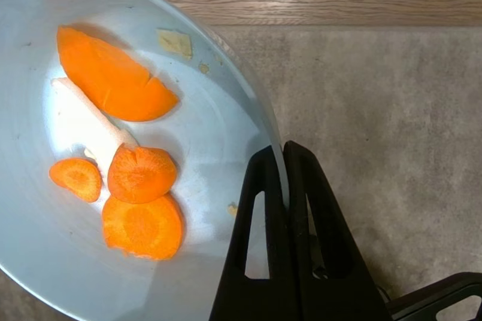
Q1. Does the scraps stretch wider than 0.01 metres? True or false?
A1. True

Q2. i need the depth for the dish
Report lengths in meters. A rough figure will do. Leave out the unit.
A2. 0.14

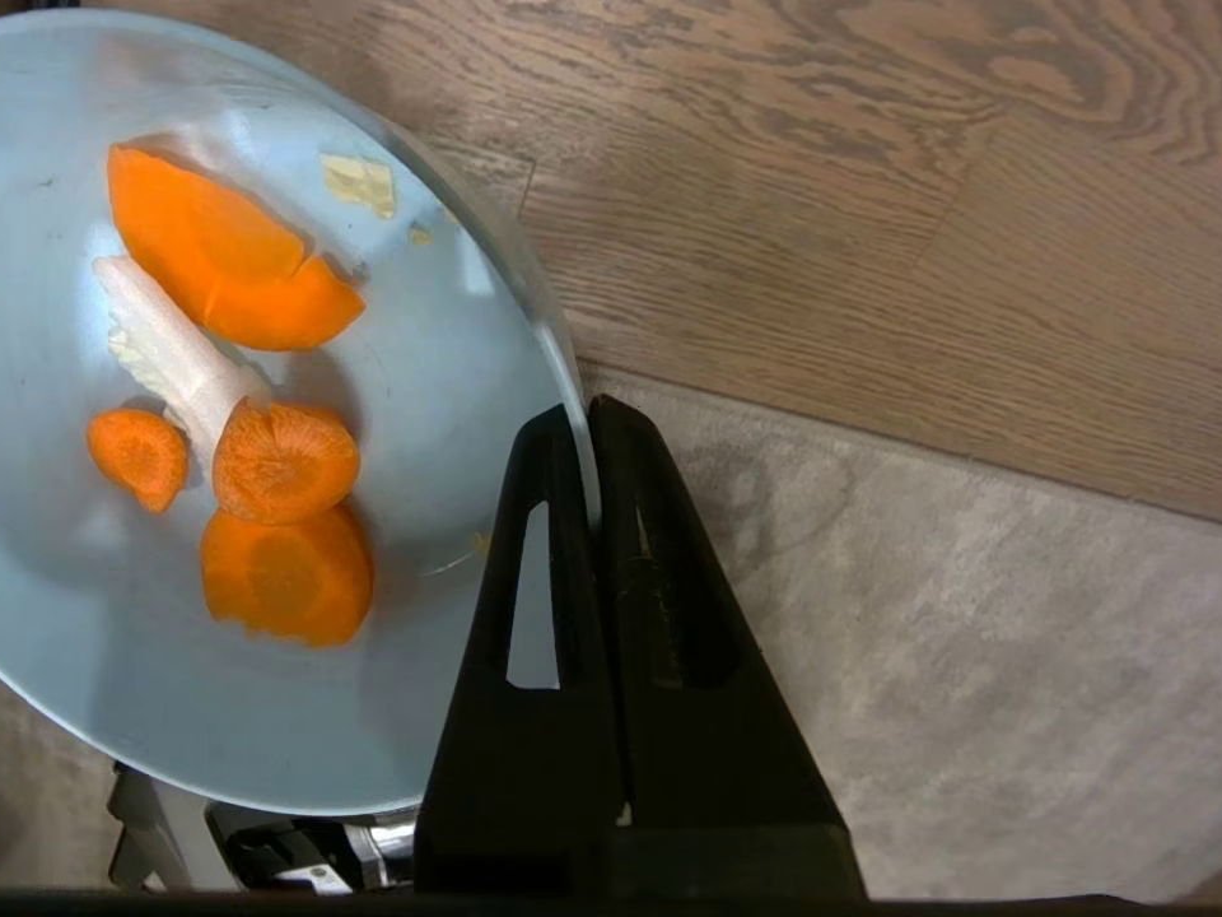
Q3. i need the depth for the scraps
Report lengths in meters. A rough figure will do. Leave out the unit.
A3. 0.14

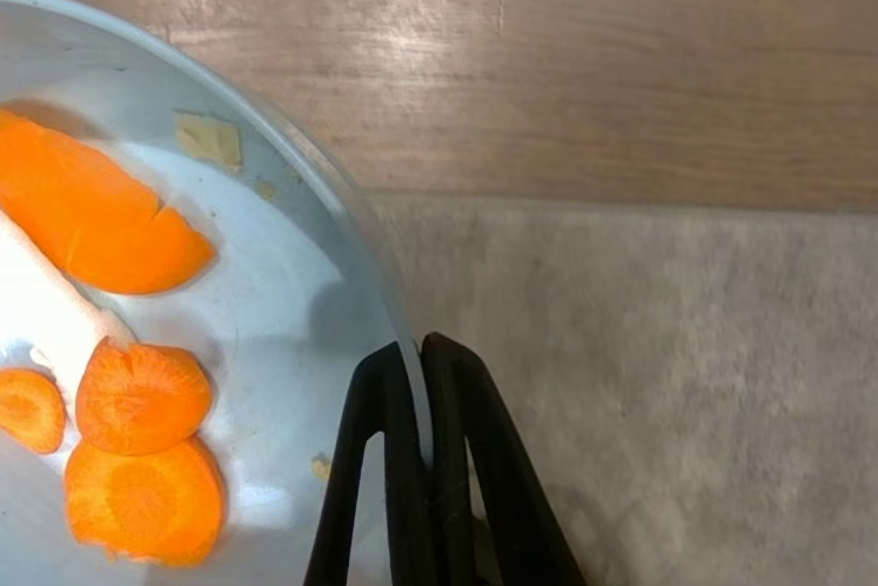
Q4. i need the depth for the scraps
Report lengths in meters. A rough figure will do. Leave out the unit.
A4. 0.14

